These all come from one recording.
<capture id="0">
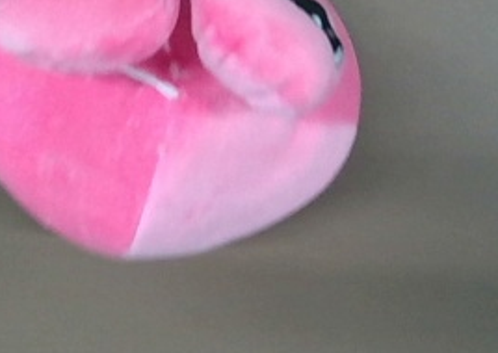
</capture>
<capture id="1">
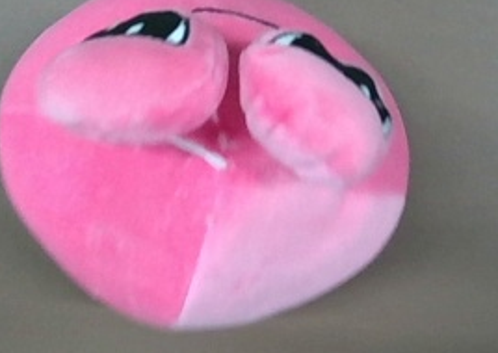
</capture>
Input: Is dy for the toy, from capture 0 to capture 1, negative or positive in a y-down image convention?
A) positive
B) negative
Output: A
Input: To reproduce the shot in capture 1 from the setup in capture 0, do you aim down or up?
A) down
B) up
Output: B
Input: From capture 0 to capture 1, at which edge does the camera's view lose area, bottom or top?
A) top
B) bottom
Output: B
